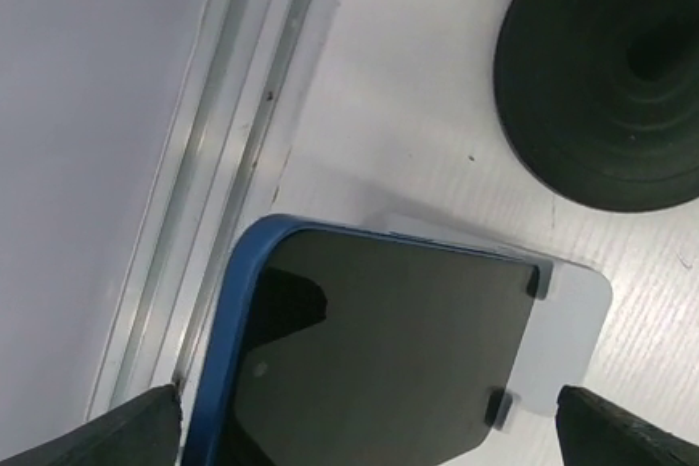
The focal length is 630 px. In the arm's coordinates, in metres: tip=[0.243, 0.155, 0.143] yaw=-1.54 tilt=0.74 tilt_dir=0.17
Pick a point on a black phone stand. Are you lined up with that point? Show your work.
Black phone stand: pixel (645, 69)
Spot straight below the gripper: (370, 395)
Gap right in the image ≈ 0.087 m
Gap up in the image ≈ 0.097 m
Image right, in the arm's axes = (cos(yaw), sin(yaw)) = (cos(-1.54), sin(-1.54)) = (0.031, -1.000)
Image up, in the arm's axes = (-sin(yaw), cos(yaw)) = (1.000, 0.031)
Move = gap right × image right + gap up × image up = 0.087 × (0.031, -1.000) + 0.097 × (1.000, 0.031) = (0.100, -0.084) m
New position = tip + move = (0.243, 0.155) + (0.100, -0.084) = (0.343, 0.071) m
Distance to move = √(0.100² + (-0.084)²) = 0.131 m
Lined up (within 0.02 m)? 0.131 ≥ 0.02, so no
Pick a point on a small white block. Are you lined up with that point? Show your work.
Small white block: pixel (577, 306)
Spot straight below the gripper: (370, 395)
Gap right in the image ≈ 0.071 m
Gap up in the image ≈ 0.008 m
Image right, in the arm's axes = (cos(yaw), sin(yaw)) = (cos(-1.54), sin(-1.54)) = (0.031, -1.000)
Image up, in the arm's axes = (-sin(yaw), cos(yaw)) = (1.000, 0.031)
Move = gap right × image right + gap up × image up = 0.071 × (0.031, -1.000) + 0.008 × (1.000, 0.031) = (0.010, -0.071) m
New position = tip + move = (0.243, 0.155) + (0.010, -0.071) = (0.253, 0.084) m
Distance to move = √(0.010² + (-0.071)²) = 0.072 m
Lined up (within 0.02 m)? 0.072 ≥ 0.02, so no
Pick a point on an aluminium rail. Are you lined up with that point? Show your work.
Aluminium rail: pixel (227, 174)
Spot straight below the gripper: (370, 395)
Gap right in the image ≈ -0.089 m
Gap up in the image ≈ 0.066 m
Image right, in the arm's axes = (cos(yaw), sin(yaw)) = (cos(-1.54), sin(-1.54)) = (0.031, -1.000)
Image up, in the arm's axes = (-sin(yaw), cos(yaw)) = (1.000, 0.031)
Move = gap right × image right + gap up × image up = -0.089 × (0.031, -1.000) + 0.066 × (1.000, 0.031) = (0.063, 0.091) m
New position = tip + move = (0.243, 0.155) + (0.063, 0.091) = (0.306, 0.246) m
Distance to move = √(0.063² + 0.091²) = 0.111 m
Lined up (within 0.02 m)? 0.111 ≥ 0.02, so no
